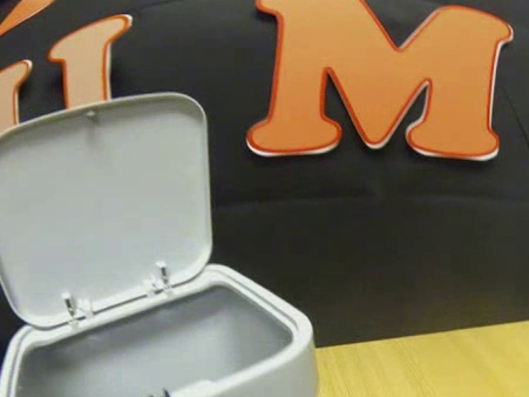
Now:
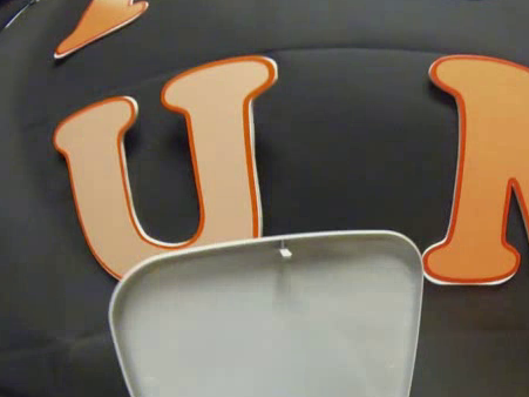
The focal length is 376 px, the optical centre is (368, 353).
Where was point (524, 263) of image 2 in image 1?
[347, 133]
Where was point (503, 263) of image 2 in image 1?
[325, 134]
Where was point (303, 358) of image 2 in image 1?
[113, 198]
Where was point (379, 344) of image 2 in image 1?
[177, 185]
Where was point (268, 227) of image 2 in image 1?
hidden
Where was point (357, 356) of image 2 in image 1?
[158, 196]
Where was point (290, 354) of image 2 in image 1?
[103, 195]
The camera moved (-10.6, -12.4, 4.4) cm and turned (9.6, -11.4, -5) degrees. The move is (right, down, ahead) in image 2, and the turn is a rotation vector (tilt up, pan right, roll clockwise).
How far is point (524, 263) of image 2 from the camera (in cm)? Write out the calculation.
Same point in image 1: (347, 133)
Lens distortion: too large to triangulate
Depth by eye ≈ 41.8 cm
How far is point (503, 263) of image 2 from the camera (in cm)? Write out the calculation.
Same point in image 1: (325, 134)
Lens distortion: too large to triangulate
Depth by eye ≈ 41.5 cm
